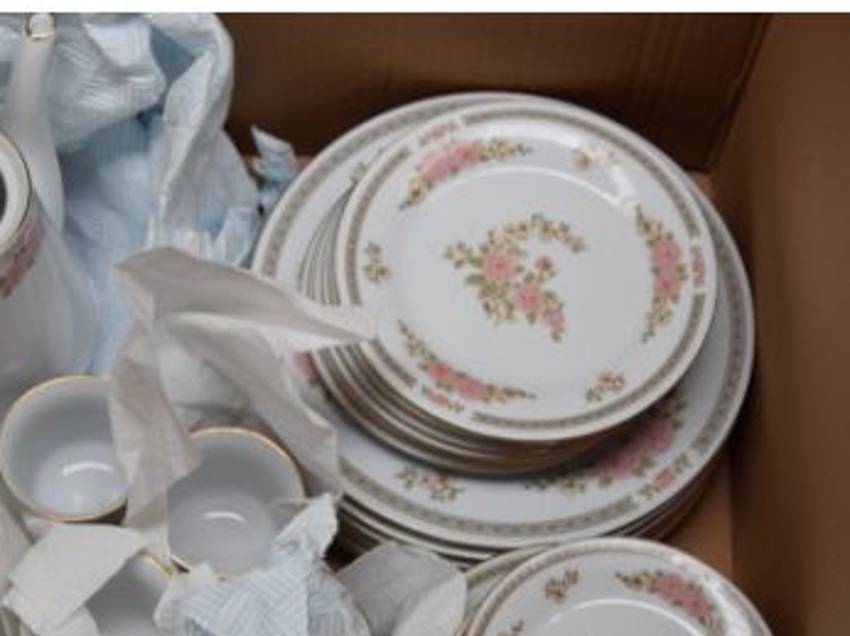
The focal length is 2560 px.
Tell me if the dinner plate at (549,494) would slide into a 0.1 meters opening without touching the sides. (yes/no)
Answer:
no
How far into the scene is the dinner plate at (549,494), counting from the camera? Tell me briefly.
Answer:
1.3 meters from the camera.
